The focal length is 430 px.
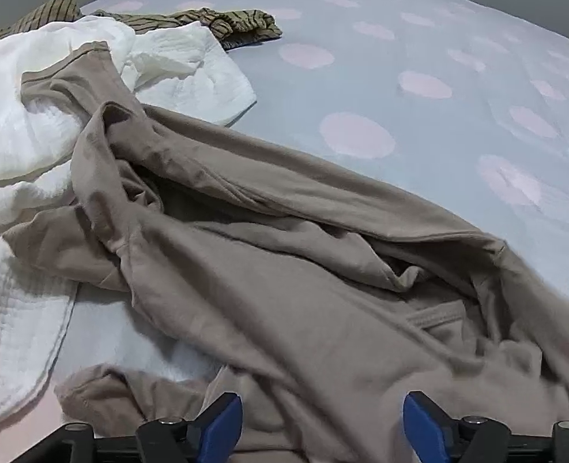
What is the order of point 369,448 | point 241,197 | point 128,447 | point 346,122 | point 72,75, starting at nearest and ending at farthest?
point 128,447 → point 369,448 → point 241,197 → point 72,75 → point 346,122

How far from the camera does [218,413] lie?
0.11 meters

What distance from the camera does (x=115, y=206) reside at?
226 millimetres

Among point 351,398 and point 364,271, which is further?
point 364,271

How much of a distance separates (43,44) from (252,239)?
32.1 centimetres

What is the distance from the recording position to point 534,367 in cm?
18.3

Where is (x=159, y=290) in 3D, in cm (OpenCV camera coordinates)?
(-6.2, 2.8, 20.7)

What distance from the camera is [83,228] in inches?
8.95

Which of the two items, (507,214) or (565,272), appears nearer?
(565,272)

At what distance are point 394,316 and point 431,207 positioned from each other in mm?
81

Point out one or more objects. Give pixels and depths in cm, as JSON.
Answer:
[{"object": "dotted lilac bed", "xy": [524, 86], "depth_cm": 56.7}]

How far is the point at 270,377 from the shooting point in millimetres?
175

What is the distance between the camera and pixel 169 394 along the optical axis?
0.565 ft

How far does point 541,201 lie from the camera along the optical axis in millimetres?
351

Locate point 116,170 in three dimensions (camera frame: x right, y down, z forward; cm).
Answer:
(-9.8, -3.8, 23.7)

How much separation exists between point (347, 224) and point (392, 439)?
0.13 m

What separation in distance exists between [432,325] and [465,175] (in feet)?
0.66

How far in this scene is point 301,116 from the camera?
1.301ft
